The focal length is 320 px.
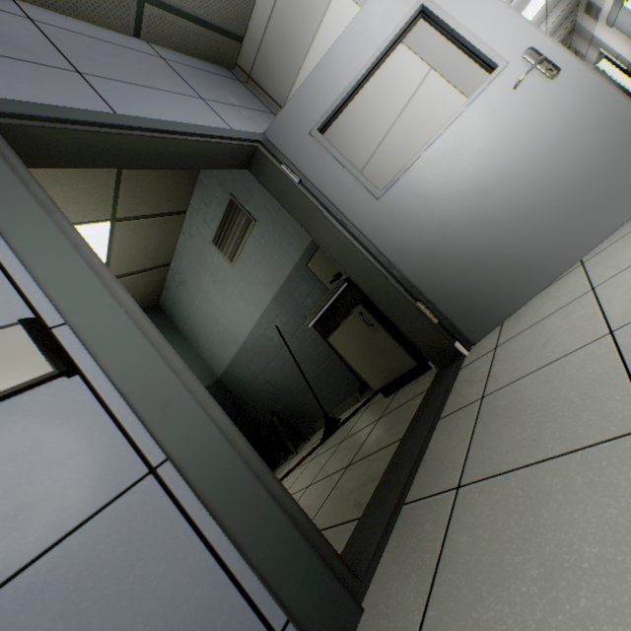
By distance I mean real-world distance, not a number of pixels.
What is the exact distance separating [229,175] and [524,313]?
10.5 ft

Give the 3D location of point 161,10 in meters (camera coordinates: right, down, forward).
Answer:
(-1.15, -2.27, 2.35)

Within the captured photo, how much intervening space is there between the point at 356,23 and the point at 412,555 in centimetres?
277

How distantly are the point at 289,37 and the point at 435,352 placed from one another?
2.90 m

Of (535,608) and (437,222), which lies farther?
(437,222)

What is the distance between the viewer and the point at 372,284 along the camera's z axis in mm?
2186

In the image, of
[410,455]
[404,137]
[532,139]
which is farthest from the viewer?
[404,137]

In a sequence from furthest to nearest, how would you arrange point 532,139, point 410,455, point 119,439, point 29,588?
1. point 532,139
2. point 410,455
3. point 119,439
4. point 29,588

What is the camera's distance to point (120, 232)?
3.67 m

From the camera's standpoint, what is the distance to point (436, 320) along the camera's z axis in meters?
2.05

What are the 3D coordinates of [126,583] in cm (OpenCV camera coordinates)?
(-40, 56, 66)

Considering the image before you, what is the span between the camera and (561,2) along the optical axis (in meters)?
7.85

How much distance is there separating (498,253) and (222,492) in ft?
6.18

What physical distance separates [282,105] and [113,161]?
1924 millimetres

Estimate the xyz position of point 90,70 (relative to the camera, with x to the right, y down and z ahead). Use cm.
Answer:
(-127, -138, 178)

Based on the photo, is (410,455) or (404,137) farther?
(404,137)

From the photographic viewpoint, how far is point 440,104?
2299mm

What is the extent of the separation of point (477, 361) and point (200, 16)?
3.34 m

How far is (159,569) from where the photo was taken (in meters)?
0.70

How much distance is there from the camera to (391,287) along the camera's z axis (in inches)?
83.2

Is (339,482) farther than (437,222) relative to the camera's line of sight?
No

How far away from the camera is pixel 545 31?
870cm

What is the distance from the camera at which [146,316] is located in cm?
104
